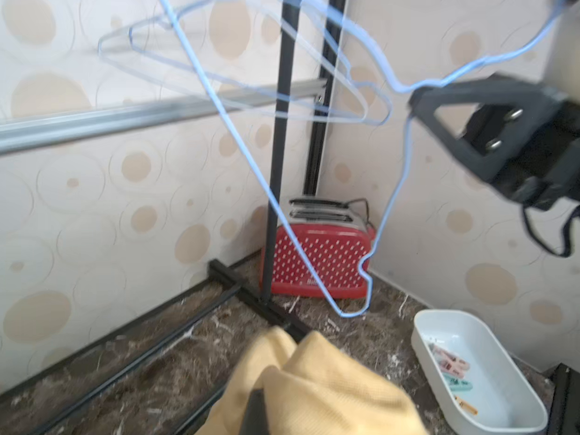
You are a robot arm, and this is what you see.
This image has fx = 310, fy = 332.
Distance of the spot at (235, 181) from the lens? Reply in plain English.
The spot at (235, 181) sits about 81.2cm away.
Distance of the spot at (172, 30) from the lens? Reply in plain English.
The spot at (172, 30) sits about 54.4cm away.
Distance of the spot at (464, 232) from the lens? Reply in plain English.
The spot at (464, 232) sits about 78.7cm away.
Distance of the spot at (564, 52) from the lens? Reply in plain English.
The spot at (564, 52) sits about 21.8cm away.
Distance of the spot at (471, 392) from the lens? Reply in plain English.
The spot at (471, 392) sits about 63.7cm away.
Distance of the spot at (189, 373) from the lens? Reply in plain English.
The spot at (189, 373) sits about 60.2cm away.
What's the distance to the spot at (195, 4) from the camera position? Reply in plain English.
The depth is 55.6cm.
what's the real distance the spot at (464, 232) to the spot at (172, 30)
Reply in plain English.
Looks like 75.4cm.
